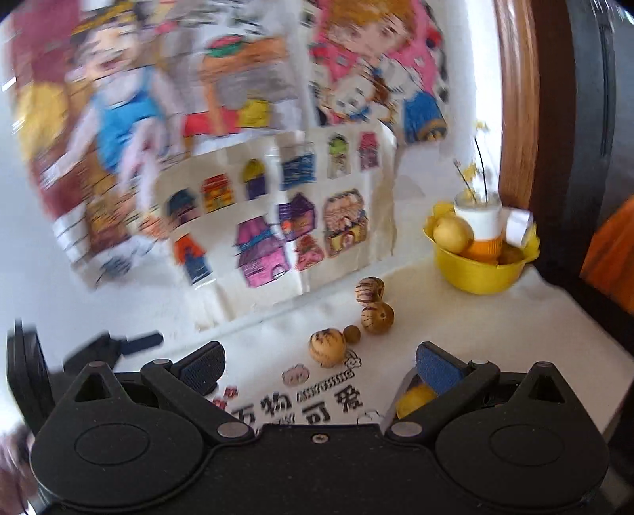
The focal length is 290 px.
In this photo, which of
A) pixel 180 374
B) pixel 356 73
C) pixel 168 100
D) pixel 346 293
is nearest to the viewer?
pixel 180 374

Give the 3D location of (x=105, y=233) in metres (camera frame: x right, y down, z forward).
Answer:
(-0.286, -0.053, 0.318)

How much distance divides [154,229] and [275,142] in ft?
0.641

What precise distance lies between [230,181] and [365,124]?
20.6cm

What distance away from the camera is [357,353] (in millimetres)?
420

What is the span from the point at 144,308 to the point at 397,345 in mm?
390

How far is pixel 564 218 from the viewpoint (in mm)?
536

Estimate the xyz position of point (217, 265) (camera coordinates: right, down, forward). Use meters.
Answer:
(-0.149, -0.012, 0.413)

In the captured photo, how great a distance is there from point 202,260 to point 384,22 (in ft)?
1.456

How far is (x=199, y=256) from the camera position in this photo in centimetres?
39.3

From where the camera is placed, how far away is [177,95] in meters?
0.275

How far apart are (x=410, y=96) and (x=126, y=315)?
564mm

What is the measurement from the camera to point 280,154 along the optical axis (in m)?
0.362

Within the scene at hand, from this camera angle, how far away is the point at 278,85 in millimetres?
318

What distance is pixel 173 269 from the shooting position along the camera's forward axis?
1.271ft

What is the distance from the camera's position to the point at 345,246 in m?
0.480

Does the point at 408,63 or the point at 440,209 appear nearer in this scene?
the point at 408,63

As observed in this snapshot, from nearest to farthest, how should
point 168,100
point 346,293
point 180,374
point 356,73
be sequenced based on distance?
point 180,374 < point 168,100 < point 356,73 < point 346,293

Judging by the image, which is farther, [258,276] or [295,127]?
[258,276]

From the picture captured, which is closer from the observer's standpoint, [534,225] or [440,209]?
[534,225]

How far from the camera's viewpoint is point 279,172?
374 mm

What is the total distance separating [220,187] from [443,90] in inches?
15.76

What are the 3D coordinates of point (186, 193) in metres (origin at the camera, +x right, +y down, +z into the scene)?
(-0.165, -0.099, 0.332)
